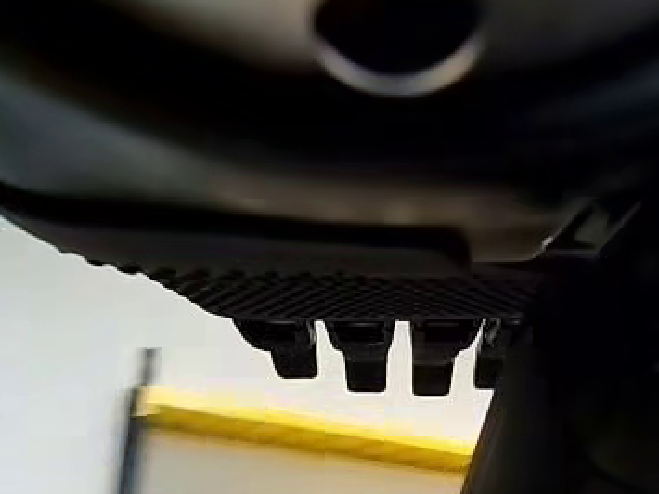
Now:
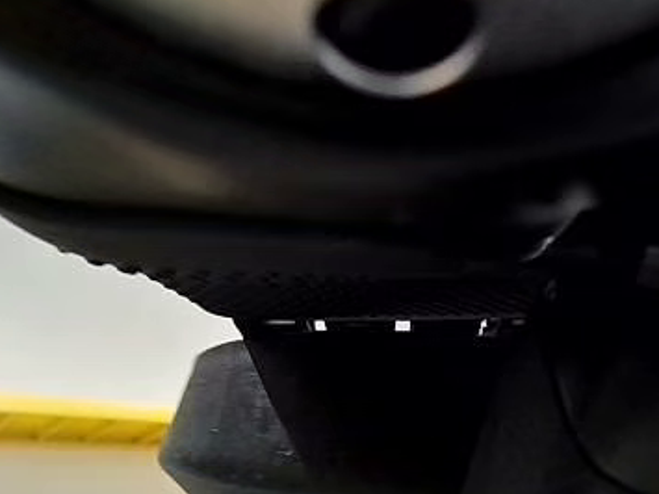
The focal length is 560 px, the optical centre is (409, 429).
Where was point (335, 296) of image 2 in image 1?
on the gripper
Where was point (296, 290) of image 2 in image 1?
on the gripper
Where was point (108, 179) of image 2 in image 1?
on the gripper
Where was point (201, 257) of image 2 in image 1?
on the gripper
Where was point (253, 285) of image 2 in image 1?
on the gripper
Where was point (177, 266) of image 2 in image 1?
on the gripper
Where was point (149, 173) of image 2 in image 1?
on the gripper
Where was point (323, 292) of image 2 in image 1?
on the gripper
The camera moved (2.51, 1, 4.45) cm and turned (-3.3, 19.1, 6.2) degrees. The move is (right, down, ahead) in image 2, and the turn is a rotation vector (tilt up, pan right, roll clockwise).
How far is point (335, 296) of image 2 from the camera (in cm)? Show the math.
In image 1: it moves with the camera, so can't triangulate
Depth ~ 8.0 cm
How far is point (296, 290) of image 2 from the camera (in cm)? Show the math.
In image 1: it moves with the camera, so can't triangulate
Depth ~ 7.9 cm
